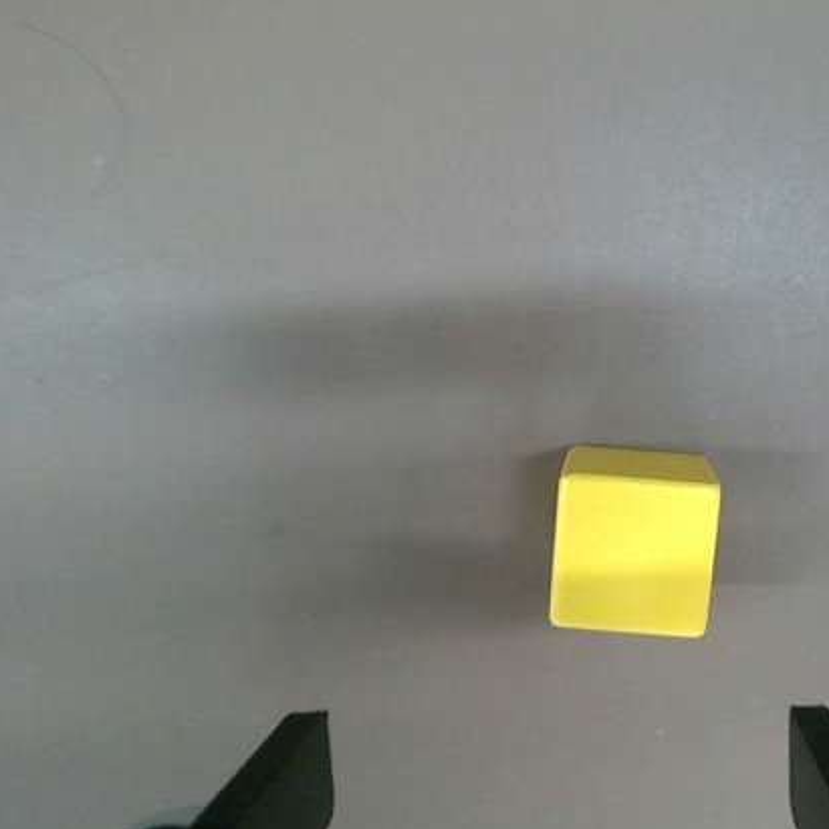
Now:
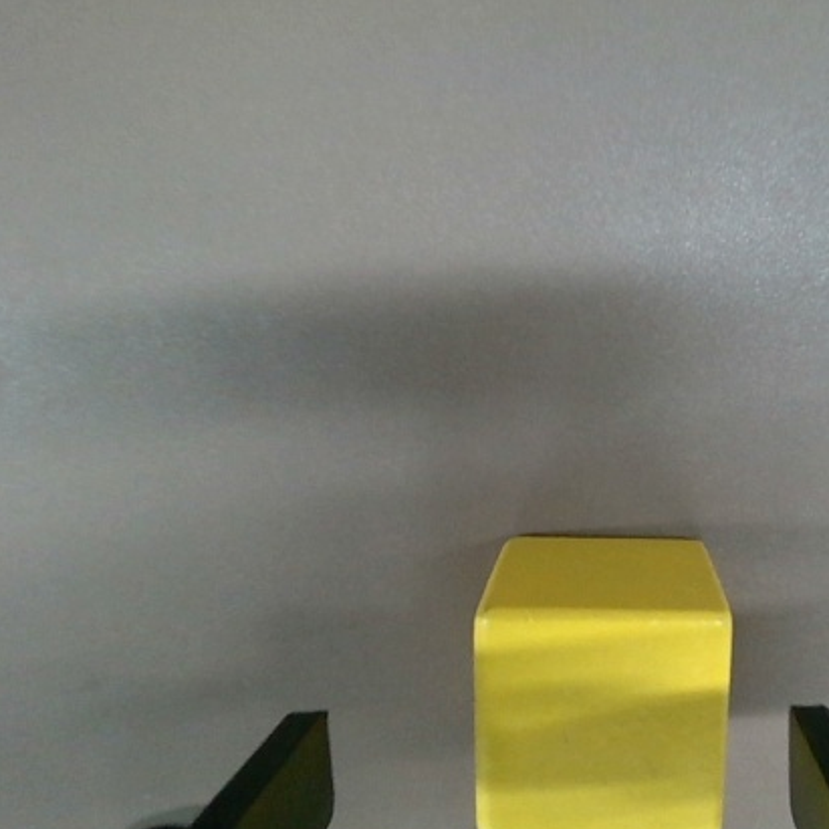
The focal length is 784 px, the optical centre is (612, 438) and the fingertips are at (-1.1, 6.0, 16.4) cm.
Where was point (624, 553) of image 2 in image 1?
[651, 456]
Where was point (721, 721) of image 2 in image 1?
[710, 552]
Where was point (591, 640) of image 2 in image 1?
[631, 496]
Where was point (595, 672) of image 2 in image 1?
[632, 518]
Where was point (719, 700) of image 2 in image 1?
[709, 539]
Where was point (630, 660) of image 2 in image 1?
[654, 510]
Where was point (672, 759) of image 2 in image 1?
[678, 577]
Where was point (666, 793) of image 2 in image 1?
[672, 599]
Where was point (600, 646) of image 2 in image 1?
[636, 500]
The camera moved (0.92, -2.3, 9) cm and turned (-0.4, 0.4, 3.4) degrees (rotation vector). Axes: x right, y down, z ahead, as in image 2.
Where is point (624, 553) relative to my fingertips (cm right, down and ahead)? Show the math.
Match in image 1: (651, 456)
Lens distortion: small
Without the rotation = (651, 456) rotated by (0.4, -0.4, -3.4) degrees = (646, 448)
Parallax in y = 448 - 553 = -105 px
Pixels from centre = 448 - 438 = 10 px
Depth = (focal length * move down - pixels from centre * move ahead) / parallax = (784 * (-2.3) - 10 * 9) / (-105) = (-1803.2 - 90) / (-105) = -1893.2 / (-105) = 18.0 cm
Right of the camera = (x - centre x) * depth / focal length = (624 - 612) * 18.0 / 784 = 0.3 cm
Down from the camera = (y - centre y) * depth / focal length = (553 - 438) * 18.0 / 784 = 2.6 cm
Offset = (right, down, depth) - fingertips = (0.3, 2.6, 18.0) - (-1.1, 6.0, 16.4) = (1.4, -3.4, 1.6) cm
Between the fingers? no
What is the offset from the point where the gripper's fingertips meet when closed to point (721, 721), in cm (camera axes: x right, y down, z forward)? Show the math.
Match in image 1: (710, 552)
Lens distortion: small
Without the rotation = (710, 552) rotated by (0.4, -0.4, -3.4) degrees = (711, 540)
Parallax in y = 540 - 721 = -181 px
Pixels from centre = 540 - 438 = 102 px
Depth = (focal length * move down - pixels from centre * move ahead) / parallax = (784 * (-2.3) - 102 * 9) / (-181) = (-1803.2 - 918) / (-181) = -2721.2 / (-181) = 15.0 cm
Right of the camera = (x - centre x) * depth / focal length = (721 - 612) * 15.0 / 784 = 2.1 cm
Down from the camera = (y - centre y) * depth / focal length = (721 - 438) * 15.0 / 784 = 5.4 cm
Offset = (right, down, depth) - fingertips = (2.1, 5.4, 15.0) - (-1.1, 6.0, 16.4) = (3.2, -0.6, -1.4) cm
Between the fingers? maybe
